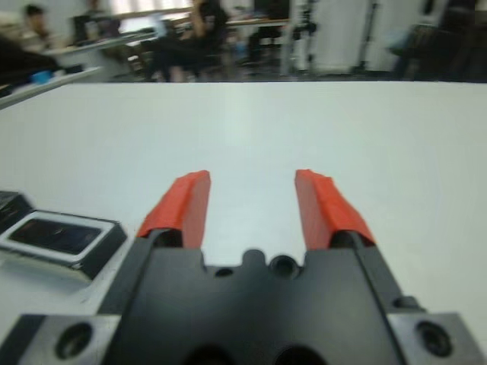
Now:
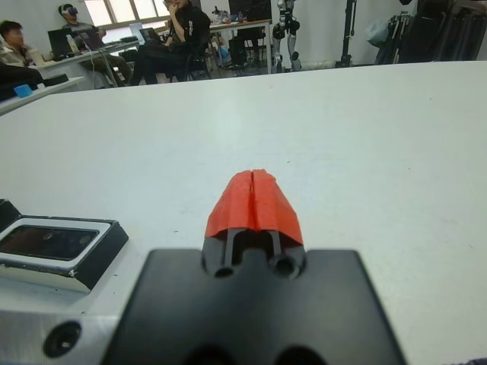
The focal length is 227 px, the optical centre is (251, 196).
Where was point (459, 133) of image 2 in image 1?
[450, 161]
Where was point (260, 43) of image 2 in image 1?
[276, 42]
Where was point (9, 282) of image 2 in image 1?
[20, 268]
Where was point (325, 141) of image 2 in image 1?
[320, 158]
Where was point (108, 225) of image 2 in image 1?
[112, 225]
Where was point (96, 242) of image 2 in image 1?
[100, 240]
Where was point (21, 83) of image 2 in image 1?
[39, 69]
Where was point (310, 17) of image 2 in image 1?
[330, 20]
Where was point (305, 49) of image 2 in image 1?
[322, 51]
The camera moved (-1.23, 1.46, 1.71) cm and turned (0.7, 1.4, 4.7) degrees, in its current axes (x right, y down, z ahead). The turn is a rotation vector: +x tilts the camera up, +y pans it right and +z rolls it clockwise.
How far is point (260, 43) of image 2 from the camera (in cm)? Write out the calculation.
In image 1: (276, 42)
Lens distortion: small
With the camera's turn undone = (276, 42) rotated by (-0.7, -1.4, -4.7) degrees = (258, 45)
Disparity in x = 258 − 260 = -2 px, too small to triangulate
Depth ≈ 309.6 cm
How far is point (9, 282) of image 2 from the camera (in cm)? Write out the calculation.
In image 1: (20, 268)
Lens distortion: too large to triangulate
Depth ≈ 16.3 cm
